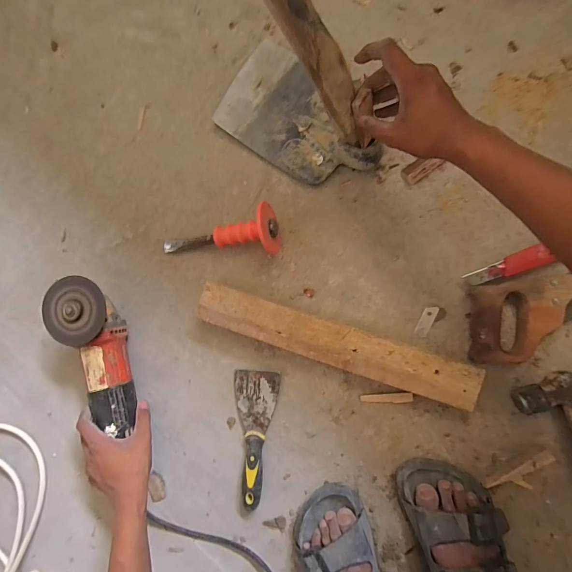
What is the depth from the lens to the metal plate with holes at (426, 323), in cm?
47.2
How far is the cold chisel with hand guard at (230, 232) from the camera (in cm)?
51.3
